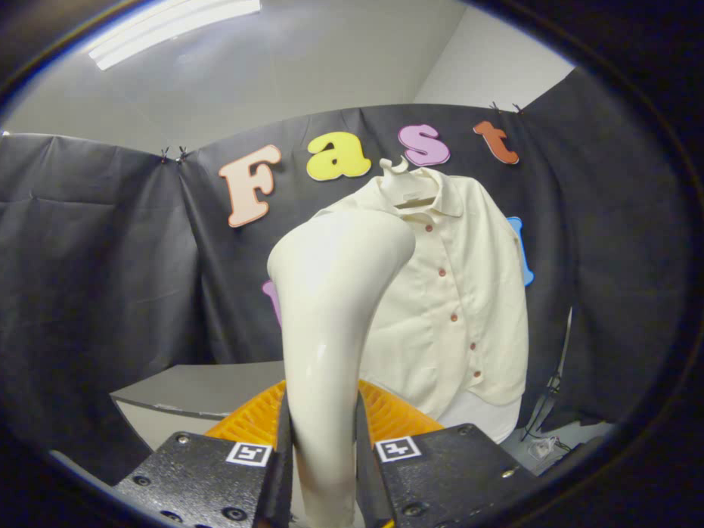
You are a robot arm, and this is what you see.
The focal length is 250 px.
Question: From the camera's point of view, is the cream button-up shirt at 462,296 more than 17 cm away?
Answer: Yes.

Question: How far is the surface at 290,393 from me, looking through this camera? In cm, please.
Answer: 9.9 cm.

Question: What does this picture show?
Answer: A robot gripper holds a smooth white object in front of a cream button-up shirt hanging against a black curtain decorated with colorful letters.

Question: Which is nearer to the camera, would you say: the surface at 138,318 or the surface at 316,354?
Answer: The surface at 316,354.

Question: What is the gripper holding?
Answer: A smooth, glossy white object with a wide, rounded top

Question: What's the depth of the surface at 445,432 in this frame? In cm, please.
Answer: 6.4 cm.

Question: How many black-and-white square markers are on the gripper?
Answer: Two

